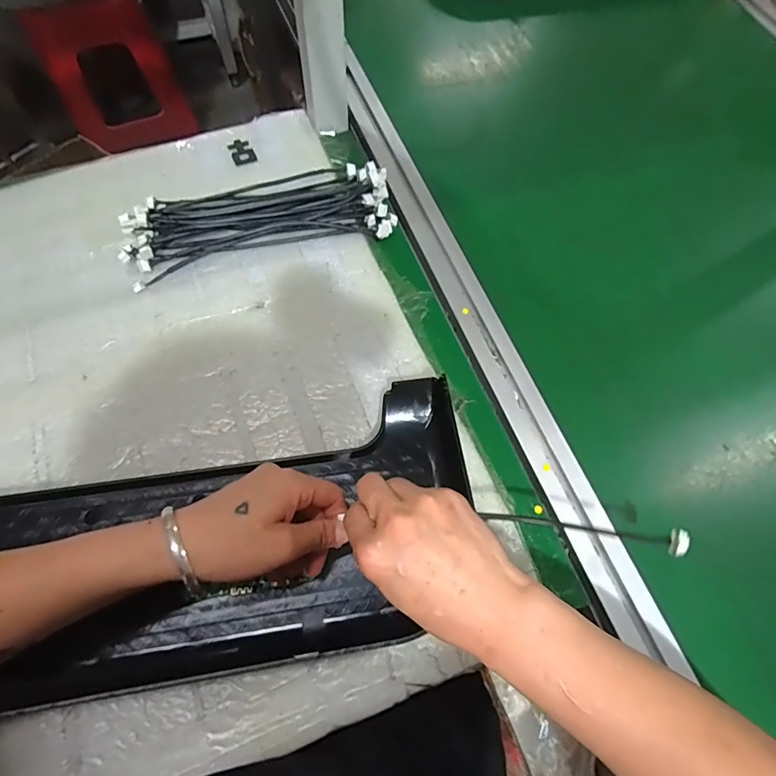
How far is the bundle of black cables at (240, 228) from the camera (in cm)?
46.4
